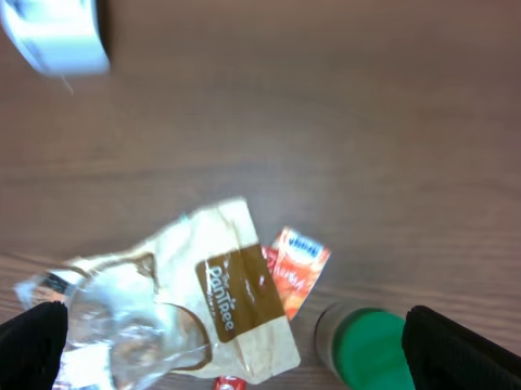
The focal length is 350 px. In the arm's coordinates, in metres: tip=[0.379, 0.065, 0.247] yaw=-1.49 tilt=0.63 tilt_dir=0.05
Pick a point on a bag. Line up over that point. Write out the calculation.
Bag: at (207, 293)
Spot straight below the gripper: (232, 283)
Gap right in the image ≈ -0.021 m
Gap up in the image ≈ -0.008 m
Image right, in the arm's axes = (cos(yaw), sin(yaw)) = (cos(-1.49), sin(-1.49)) = (0.081, -0.997)
Image up, in the arm's axes = (-sin(yaw), cos(yaw)) = (0.997, 0.081)
Move = gap right × image right + gap up × image up = -0.021 × (0.081, -0.997) + (-0.008) × (0.997, 0.081) = (-0.010, 0.020) m
New position = tip + move = (0.379, 0.065) + (-0.010, 0.020) = (0.369, 0.085) m
Length of the move = √((-0.010)² + 0.020²) = 0.022 m
Already lined up (within 0.02 m)? 0.022 ≥ 0.02, so no
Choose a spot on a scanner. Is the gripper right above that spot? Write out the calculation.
Scanner: at (55, 31)
Spot straight below the gripper: (232, 283)
Gap right in the image ≈ -0.178 m
Gap up in the image ≈ 0.241 m
Image right, in the arm's axes = (cos(yaw), sin(yaw)) = (cos(-1.49), sin(-1.49)) = (0.081, -0.997)
Image up, in the arm's axes = (-sin(yaw), cos(yaw)) = (0.997, 0.081)
Move = gap right × image right + gap up × image up = -0.178 × (0.081, -0.997) + 0.241 × (0.997, 0.081) = (0.226, 0.197) m
New position = tip + move = (0.379, 0.065) + (0.226, 0.197) = (0.605, 0.262) m
Length of the move = √(0.226² + 0.197²) = 0.300 m
Lined up (within 0.02 m)? 0.300 ≥ 0.02, so no
